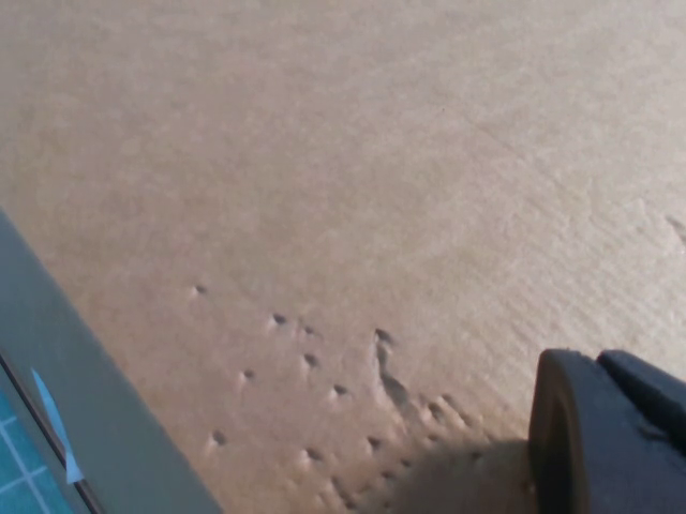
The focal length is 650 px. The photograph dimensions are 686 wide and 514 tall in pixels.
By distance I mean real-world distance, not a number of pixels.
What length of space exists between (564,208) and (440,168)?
0.031 m

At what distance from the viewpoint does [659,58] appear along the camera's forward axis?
206mm

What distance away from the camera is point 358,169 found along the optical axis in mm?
155

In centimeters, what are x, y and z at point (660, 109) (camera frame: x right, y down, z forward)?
(9.3, -4.5, 18.8)

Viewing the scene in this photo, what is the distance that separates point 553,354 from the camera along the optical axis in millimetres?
116

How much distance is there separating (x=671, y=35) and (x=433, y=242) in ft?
0.443

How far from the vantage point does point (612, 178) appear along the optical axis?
16.6 cm

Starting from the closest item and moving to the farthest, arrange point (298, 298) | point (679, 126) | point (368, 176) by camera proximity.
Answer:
point (298, 298) → point (368, 176) → point (679, 126)

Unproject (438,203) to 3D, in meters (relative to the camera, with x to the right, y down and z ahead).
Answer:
(0.024, -0.014, 0.152)

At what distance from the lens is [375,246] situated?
14.1cm

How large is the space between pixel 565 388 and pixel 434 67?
0.371 ft

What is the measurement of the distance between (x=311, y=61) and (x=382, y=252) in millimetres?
68

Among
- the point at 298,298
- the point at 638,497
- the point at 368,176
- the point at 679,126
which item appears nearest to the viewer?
the point at 638,497

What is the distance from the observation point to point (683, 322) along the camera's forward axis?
0.140 m

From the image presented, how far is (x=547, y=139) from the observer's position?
172 mm

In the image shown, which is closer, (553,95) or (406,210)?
(406,210)

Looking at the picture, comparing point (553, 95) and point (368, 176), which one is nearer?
point (368, 176)

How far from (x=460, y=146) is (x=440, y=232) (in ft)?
0.102

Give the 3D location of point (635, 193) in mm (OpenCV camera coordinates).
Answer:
(75, -18, 164)

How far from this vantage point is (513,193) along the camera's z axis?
0.157m

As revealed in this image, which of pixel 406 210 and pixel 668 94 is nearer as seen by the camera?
pixel 406 210

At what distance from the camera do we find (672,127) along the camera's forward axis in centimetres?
18.3

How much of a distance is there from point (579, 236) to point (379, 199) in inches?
1.86
